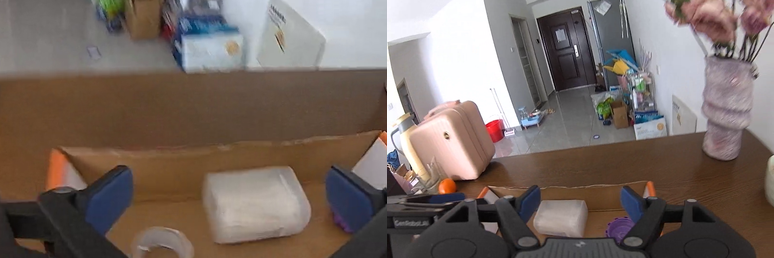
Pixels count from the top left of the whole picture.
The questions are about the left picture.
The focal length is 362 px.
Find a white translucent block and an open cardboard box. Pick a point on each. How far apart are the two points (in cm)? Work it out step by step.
White translucent block: pixel (256, 210), depth: about 29.7 cm
Open cardboard box: pixel (169, 178), depth: about 31.3 cm
Difference in the image plane: about 8.1 cm
Depth difference = 31.3 - 29.7 = 1.6 cm
Straight-line distance = sqrt(difference in the image plane^2 + depth difference^2) = sqrt(8.1^2 + 1.6^2) = 8.3 cm
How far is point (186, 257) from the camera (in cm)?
25.7
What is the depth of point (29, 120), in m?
0.38
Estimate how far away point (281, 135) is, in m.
0.45
